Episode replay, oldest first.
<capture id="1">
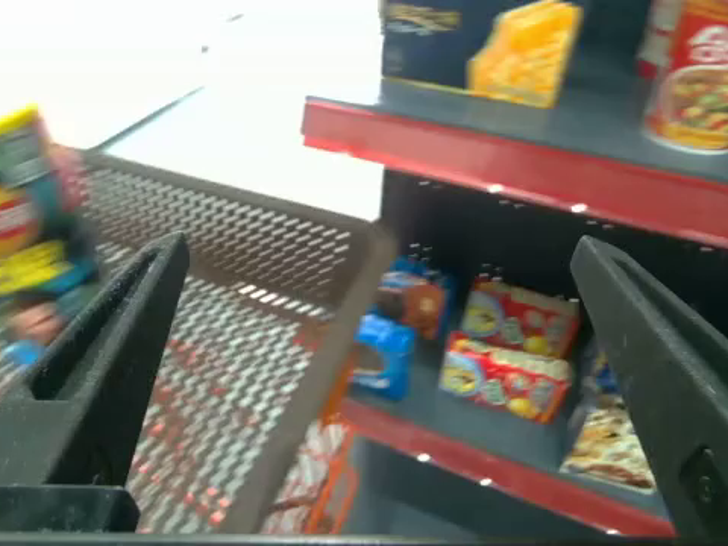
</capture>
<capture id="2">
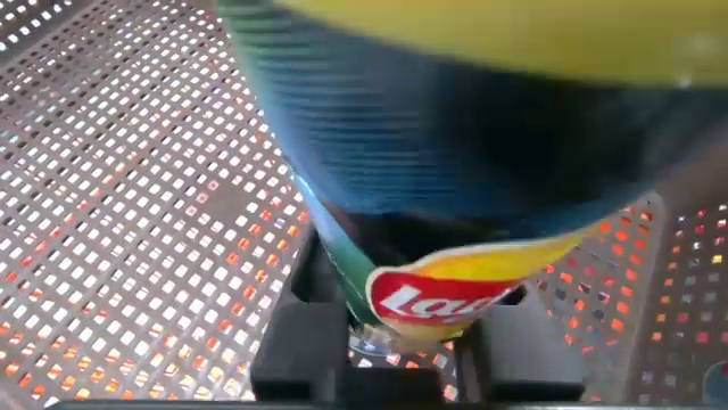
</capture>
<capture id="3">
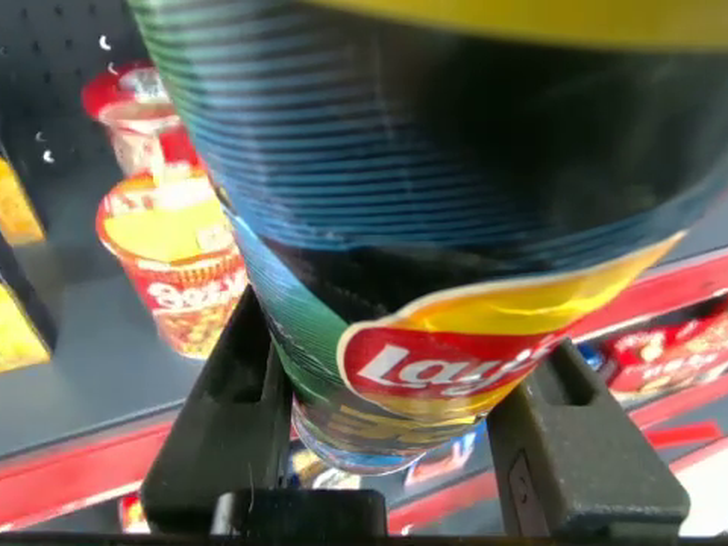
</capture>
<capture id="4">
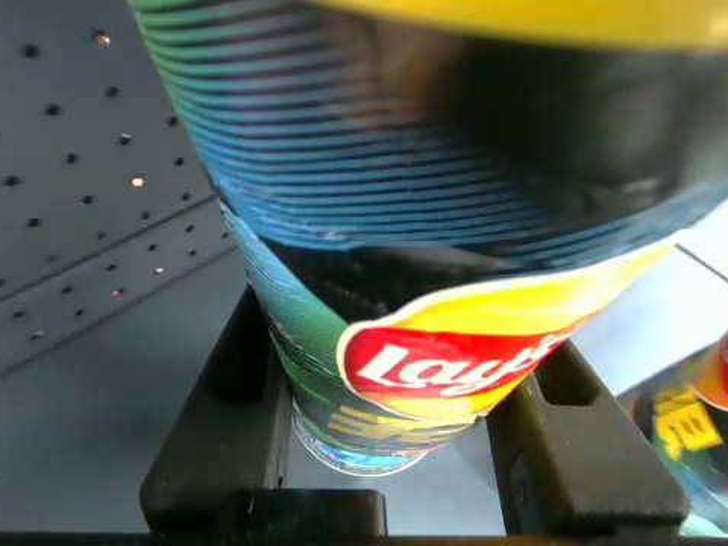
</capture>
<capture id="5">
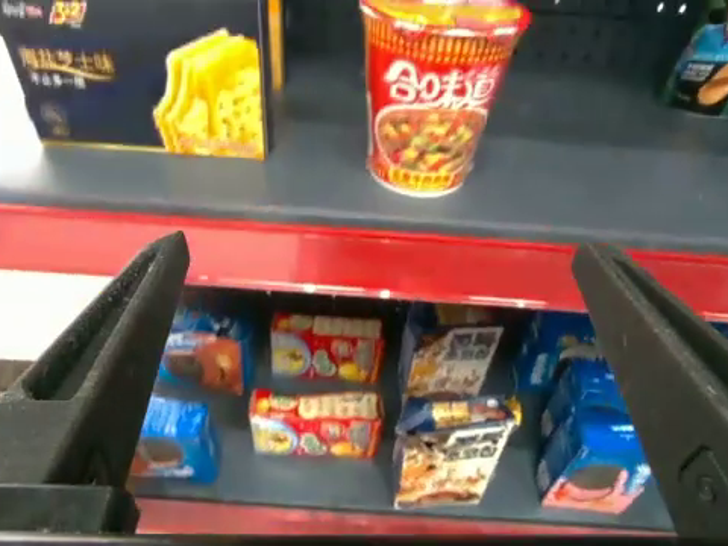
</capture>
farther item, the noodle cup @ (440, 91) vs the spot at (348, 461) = The spot at (348, 461).
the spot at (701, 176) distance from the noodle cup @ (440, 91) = 23.8 cm.
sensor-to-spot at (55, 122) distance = 31.8 cm.
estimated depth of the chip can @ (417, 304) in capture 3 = 5.3 cm.
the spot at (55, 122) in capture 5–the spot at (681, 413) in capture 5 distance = 36.7 cm.
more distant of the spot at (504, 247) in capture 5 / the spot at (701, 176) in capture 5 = The spot at (701, 176) in capture 5.
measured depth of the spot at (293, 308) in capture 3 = 6.0 cm.
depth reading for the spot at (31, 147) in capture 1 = 22.1 cm.
